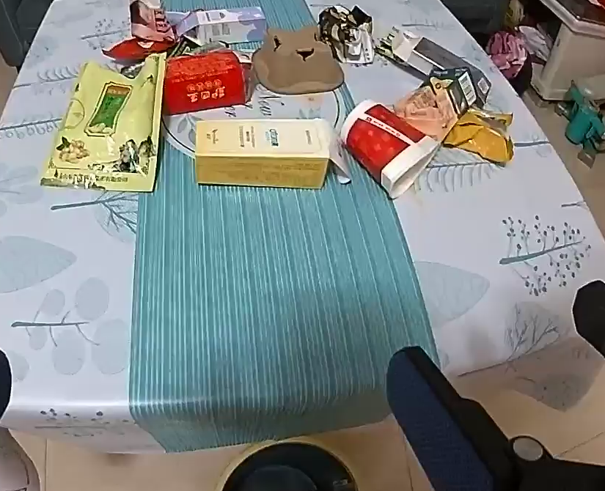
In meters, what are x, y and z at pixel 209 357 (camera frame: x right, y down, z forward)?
(-0.065, 0.082, 0.314)

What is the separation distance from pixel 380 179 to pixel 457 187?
0.293ft

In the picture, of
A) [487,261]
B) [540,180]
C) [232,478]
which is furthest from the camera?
[232,478]

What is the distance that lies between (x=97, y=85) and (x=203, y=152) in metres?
0.161

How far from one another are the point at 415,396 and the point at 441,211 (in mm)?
332

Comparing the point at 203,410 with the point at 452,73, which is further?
the point at 452,73

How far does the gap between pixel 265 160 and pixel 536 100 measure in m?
1.733

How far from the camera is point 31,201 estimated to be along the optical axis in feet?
1.215

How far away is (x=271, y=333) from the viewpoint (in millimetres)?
331

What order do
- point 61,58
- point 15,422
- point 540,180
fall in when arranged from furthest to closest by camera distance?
point 61,58 → point 540,180 → point 15,422

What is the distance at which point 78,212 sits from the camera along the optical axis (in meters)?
0.370

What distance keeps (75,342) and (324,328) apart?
18.9 cm

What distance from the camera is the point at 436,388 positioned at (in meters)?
0.097

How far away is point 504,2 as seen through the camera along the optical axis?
4.946 feet

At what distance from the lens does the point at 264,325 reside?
0.334 m

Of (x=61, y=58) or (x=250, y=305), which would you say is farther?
(x=61, y=58)

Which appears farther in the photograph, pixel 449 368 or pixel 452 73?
pixel 452 73

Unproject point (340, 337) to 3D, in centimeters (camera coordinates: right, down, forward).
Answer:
(3.0, 6.8, 33.4)

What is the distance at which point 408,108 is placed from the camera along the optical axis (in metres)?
0.430

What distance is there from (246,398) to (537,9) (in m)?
2.093

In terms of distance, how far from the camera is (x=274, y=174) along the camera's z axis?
388mm

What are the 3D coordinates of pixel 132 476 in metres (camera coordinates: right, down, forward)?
(-0.327, 0.491, 0.806)

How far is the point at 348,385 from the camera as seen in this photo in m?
0.315
